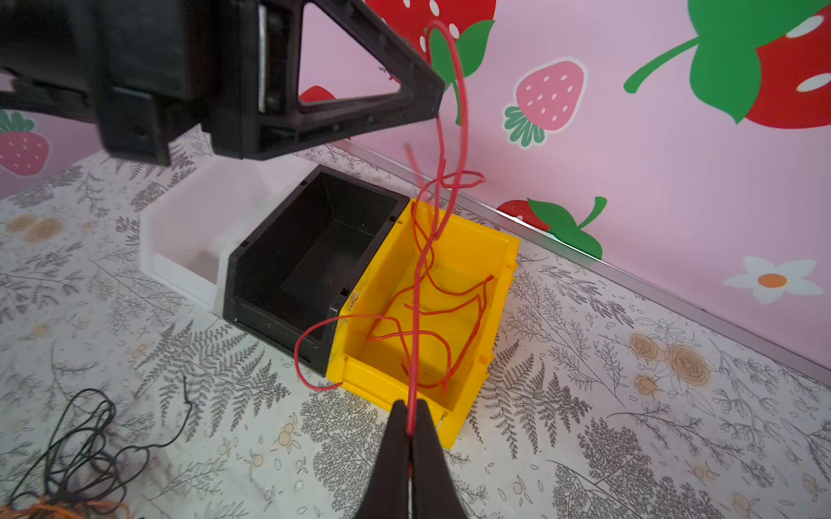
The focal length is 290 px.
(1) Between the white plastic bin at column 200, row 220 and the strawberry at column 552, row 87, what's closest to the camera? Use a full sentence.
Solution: Checking the white plastic bin at column 200, row 220 against the strawberry at column 552, row 87, the one with less depth is the strawberry.
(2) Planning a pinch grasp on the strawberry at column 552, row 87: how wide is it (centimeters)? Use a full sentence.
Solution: From the image, the width of the strawberry at column 552, row 87 is estimated at 6.7cm.
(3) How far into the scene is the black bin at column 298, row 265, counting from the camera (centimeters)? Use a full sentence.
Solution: In camera coordinates, the black bin at column 298, row 265 has a depth of 35.4cm.
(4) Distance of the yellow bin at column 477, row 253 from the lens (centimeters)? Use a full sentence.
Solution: The distance from the camera to the yellow bin at column 477, row 253 is 31.2cm.
